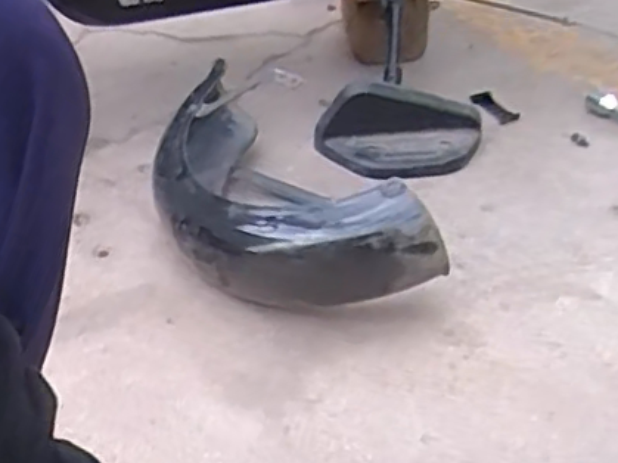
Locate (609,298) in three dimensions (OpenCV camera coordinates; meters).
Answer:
(0.287, 0.064, 0.802)

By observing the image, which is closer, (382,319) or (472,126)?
(382,319)

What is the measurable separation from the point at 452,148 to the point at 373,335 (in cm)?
32.9

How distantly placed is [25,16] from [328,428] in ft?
1.58

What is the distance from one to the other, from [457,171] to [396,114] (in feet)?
0.34

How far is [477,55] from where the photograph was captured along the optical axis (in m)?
1.23

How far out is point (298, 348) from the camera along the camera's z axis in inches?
30.23

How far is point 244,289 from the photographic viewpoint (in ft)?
2.53

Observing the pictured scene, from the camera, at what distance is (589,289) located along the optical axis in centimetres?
81.0

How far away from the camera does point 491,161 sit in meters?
1.01

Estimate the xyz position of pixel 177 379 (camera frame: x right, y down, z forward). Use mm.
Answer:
(-117, 132, 736)

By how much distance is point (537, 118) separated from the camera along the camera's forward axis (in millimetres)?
1075

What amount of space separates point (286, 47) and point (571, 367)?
2.569 feet

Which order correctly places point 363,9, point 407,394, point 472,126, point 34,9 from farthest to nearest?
point 363,9, point 472,126, point 407,394, point 34,9

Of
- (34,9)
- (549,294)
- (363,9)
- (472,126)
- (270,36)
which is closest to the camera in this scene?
(34,9)

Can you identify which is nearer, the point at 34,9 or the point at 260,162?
the point at 34,9

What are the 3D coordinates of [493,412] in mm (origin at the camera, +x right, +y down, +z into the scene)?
(152, 149, 696)

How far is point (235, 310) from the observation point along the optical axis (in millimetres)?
806

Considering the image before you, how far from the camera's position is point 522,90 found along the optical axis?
112.2 centimetres

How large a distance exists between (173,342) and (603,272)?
1.398 feet

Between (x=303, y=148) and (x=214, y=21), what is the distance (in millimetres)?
370

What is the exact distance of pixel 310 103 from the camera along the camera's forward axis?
1158 millimetres

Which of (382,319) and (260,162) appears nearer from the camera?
(382,319)
